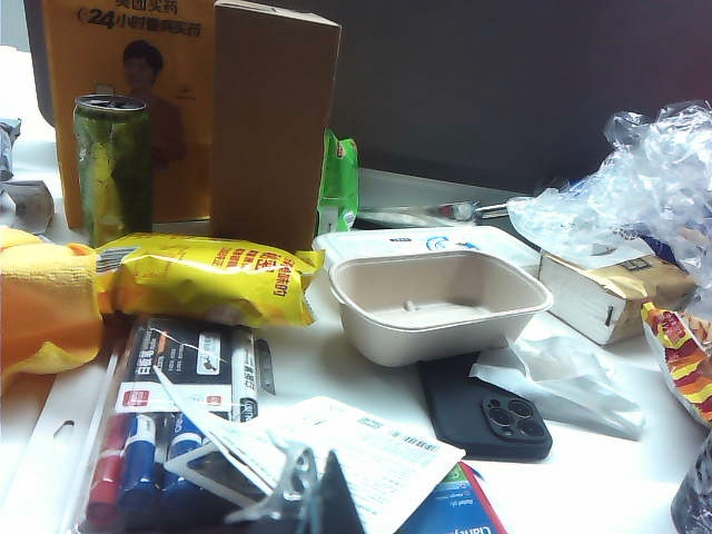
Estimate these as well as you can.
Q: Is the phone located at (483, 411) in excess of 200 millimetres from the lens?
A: yep
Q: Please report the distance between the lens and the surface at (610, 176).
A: 537 millimetres
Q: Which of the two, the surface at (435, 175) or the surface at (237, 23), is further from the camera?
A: the surface at (435, 175)
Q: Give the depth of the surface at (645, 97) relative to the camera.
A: 664 millimetres
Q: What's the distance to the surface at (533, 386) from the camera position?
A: 380 millimetres
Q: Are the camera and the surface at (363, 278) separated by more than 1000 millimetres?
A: nope
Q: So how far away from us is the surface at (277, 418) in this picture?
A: 298 millimetres
